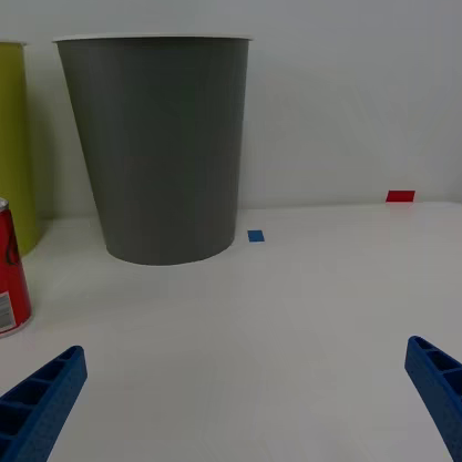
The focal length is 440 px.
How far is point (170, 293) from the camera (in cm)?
41.6
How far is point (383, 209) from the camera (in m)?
0.641
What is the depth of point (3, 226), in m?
0.329
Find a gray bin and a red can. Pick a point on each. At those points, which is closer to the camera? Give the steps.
Gray bin: at (157, 150), depth ~ 41.6 cm
Red can: at (2, 270), depth ~ 33.2 cm
Compare the depths: 33.2 < 41.6
Closer to the camera: red can
